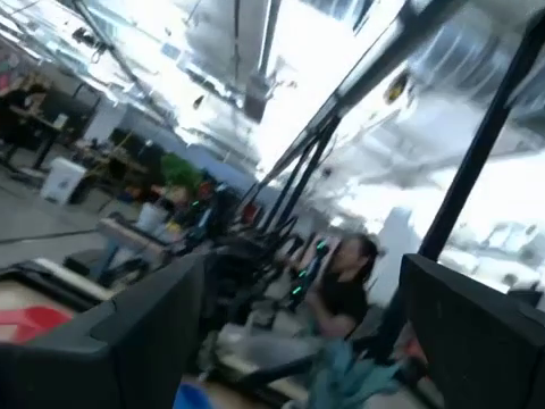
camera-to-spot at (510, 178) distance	3.17 m
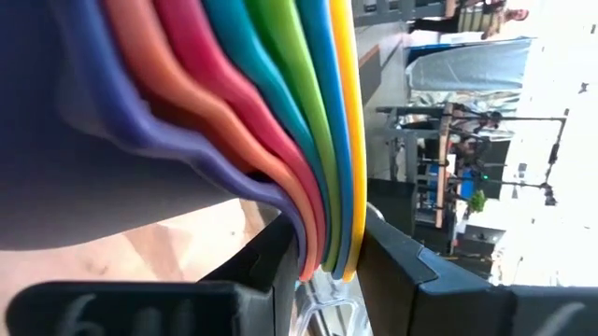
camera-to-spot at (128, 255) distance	0.16 m
